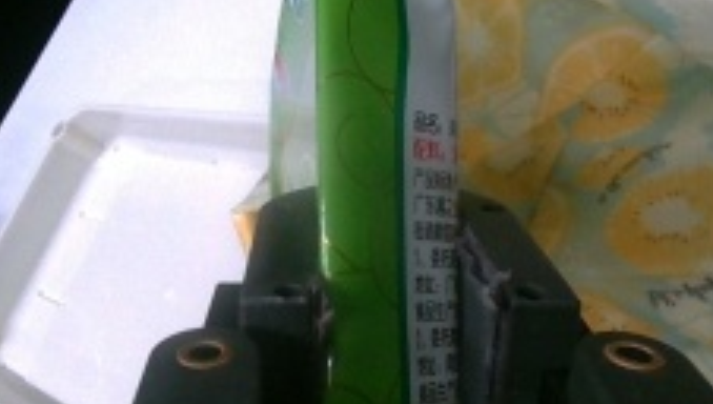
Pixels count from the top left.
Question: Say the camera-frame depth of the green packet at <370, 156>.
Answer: Approx. 8.7cm

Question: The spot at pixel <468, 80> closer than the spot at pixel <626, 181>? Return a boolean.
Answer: True

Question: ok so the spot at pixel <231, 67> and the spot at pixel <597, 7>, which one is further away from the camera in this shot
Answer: The spot at pixel <231, 67>

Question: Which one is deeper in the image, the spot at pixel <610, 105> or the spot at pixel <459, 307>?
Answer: The spot at pixel <610, 105>

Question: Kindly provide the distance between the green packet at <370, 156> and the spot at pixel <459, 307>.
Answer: Approx. 2.3cm

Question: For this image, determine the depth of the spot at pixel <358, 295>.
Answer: Approx. 8.7cm

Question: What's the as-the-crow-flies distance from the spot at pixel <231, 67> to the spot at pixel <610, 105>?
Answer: Approx. 27.1cm

